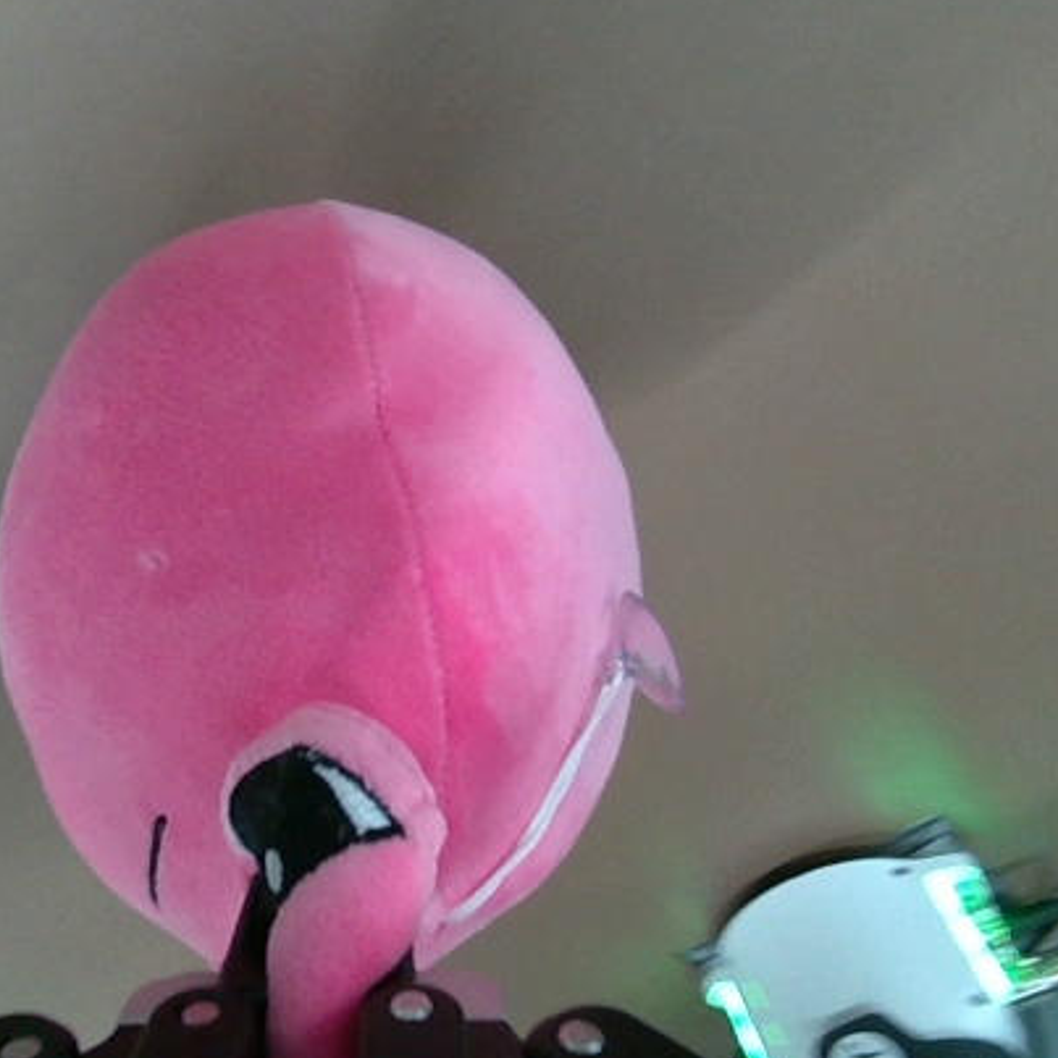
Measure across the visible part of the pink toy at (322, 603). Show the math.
Real span ≈ 12.9 cm
Edge pixels: (126, 279), (506, 906)
Span in pixels = √((506 − 126)² + (906 − 279)²) = 733 px
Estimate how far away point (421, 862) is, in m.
0.14
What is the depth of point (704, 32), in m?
0.33
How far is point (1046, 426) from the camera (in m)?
0.44
